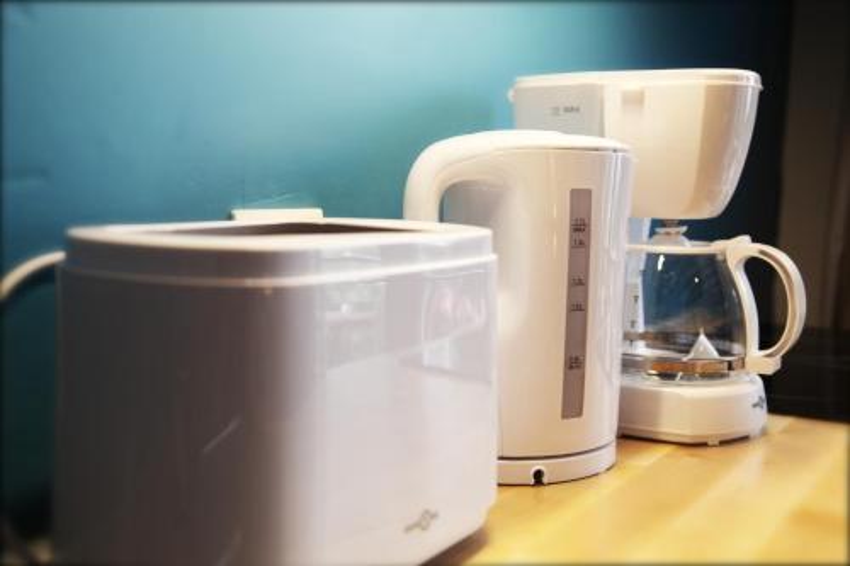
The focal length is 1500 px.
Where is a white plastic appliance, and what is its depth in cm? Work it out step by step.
Location: (276, 391)
Endpoints: (58, 412), (493, 371)
Apparent span = sqrt((493 - 58)^2 + (412 - 371)^2) = 437 px
Actual span ≈ 22.6 cm
Distance = focal length * actual span / apparent span = 1500 * 22.6 / 437 = 77.6 cm
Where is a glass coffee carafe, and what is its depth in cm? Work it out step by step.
Location: (702, 310)
Endpoints: (626, 320), (804, 296)
Apparent span = sqrt((804 - 626)^2 + (320 - 296)^2) = 180 px
Actual span ≈ 13.8 cm
Distance = focal length * actual span / apparent span = 1500 * 13.8 / 180 = 115.0 cm
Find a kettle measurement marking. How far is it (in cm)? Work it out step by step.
Location: (577, 303)
Endpoints: (572, 417), (582, 189)
Apparent span = sqrt((582 - 572)^2 + (417 - 189)^2) = 228 px
Actual span ≈ 15.0 cm
Distance = focal length * actual span / apparent span = 1500 * 15.0 / 228 = 98.7 cm
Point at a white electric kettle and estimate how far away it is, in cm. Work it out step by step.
Location: (544, 286)
Endpoints: (517, 130), (575, 476)
Apparent span = sqrt((575 - 517)^2 + (476 - 130)^2) = 351 px
Actual span ≈ 23.0 cm
Distance = focal length * actual span / apparent span = 1500 * 23.0 / 351 = 98.3 cm
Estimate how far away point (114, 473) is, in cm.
77.6
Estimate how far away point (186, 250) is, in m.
0.754
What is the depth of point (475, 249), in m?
0.866
